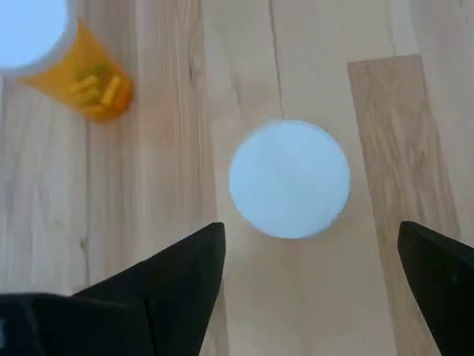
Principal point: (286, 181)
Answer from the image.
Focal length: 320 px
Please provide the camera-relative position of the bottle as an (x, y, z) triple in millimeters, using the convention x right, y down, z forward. (-106, -58, 133)
